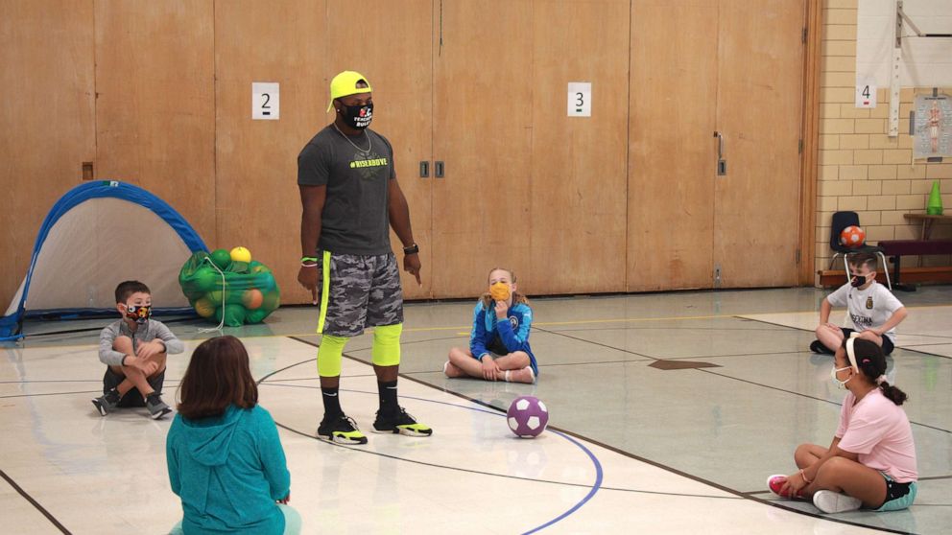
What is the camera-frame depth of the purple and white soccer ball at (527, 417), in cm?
632.8
